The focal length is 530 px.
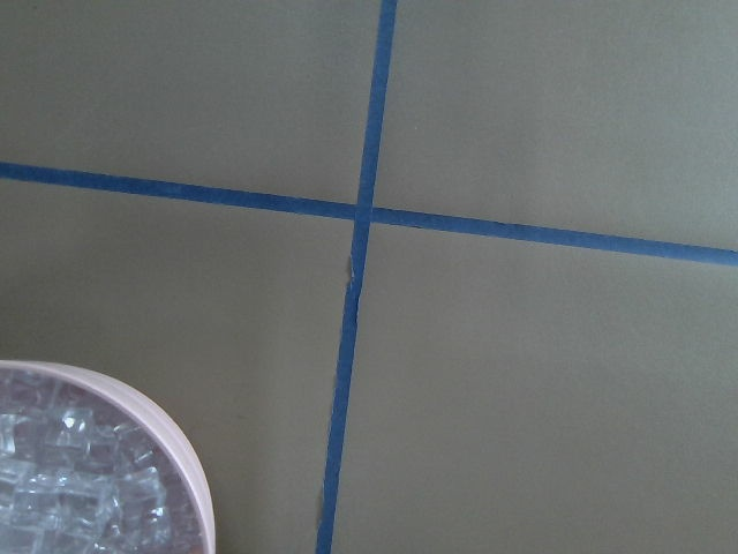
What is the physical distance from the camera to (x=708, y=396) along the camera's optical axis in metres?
0.358

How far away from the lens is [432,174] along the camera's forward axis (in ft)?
1.134

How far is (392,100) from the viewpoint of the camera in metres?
0.343

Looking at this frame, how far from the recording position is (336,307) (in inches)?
13.59

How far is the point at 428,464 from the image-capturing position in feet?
1.151

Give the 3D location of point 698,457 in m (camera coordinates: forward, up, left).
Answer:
(0.359, -0.124, -0.223)

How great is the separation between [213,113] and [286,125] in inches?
1.83

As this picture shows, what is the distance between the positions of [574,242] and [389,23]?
18.7 centimetres

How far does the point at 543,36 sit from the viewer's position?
1.136 ft

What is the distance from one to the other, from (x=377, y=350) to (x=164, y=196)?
0.168 meters

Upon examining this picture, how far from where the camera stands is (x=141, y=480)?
0.908ft

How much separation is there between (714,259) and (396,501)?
26.7 cm

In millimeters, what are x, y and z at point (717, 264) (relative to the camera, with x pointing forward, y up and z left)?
(356, 7, -234)

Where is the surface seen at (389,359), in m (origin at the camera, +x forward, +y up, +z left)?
(0.348, -0.055, -0.013)

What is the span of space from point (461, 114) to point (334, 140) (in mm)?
84

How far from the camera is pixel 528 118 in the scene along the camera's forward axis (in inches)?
13.67

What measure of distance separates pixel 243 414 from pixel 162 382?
0.056m

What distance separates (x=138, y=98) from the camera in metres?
0.336
